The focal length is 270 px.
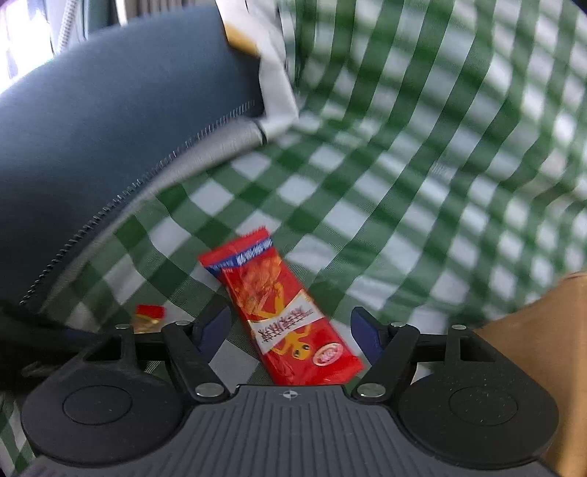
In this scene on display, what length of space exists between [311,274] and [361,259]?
1.87 inches

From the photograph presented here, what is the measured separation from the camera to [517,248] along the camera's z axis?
0.859 ft

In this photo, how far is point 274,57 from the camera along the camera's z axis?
0.23 meters

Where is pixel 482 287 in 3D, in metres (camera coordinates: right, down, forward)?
(0.199, 0.043, 0.232)

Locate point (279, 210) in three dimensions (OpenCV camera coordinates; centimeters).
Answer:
(-1.1, -3.5, 26.3)

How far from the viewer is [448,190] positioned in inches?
12.08

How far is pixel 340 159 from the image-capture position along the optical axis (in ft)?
1.00

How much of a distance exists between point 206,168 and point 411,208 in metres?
0.22

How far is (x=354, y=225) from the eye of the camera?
0.26 metres

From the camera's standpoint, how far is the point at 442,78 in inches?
9.80

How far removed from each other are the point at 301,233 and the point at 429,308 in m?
0.14

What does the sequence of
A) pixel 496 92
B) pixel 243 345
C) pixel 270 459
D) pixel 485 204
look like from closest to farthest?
1. pixel 270 459
2. pixel 243 345
3. pixel 496 92
4. pixel 485 204

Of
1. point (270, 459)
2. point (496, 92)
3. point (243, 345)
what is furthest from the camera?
point (496, 92)

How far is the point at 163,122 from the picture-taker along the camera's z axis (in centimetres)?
21.8

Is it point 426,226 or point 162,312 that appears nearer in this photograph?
point 162,312

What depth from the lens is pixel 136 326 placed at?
0.605 ft

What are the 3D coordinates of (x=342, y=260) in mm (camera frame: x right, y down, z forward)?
(45, 13, 237)

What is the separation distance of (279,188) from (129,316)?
18.8cm

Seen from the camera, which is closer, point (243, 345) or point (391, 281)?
point (243, 345)

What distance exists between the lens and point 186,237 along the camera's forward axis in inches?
9.35

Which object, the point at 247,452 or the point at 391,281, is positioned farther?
the point at 391,281

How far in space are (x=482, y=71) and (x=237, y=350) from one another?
38.1cm

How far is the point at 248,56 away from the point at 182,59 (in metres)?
0.09
